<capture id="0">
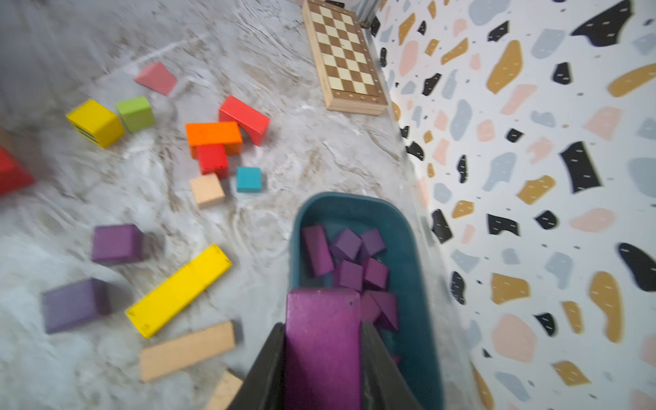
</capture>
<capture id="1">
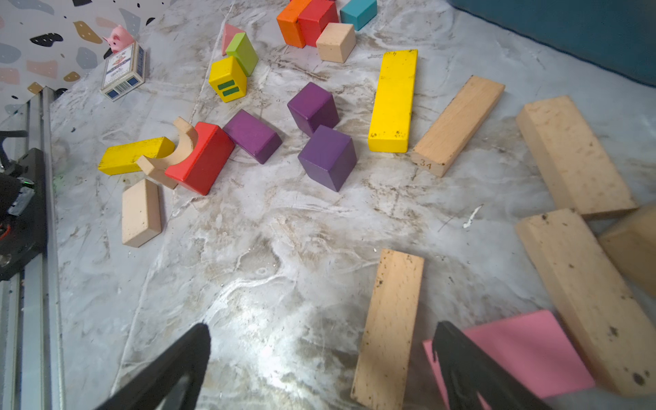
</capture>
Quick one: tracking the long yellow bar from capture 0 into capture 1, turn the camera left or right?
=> Right.
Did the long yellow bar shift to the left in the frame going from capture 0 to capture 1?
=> No.
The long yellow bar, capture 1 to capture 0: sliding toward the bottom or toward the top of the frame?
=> Toward the bottom.
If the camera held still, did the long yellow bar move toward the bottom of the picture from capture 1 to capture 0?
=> Yes.
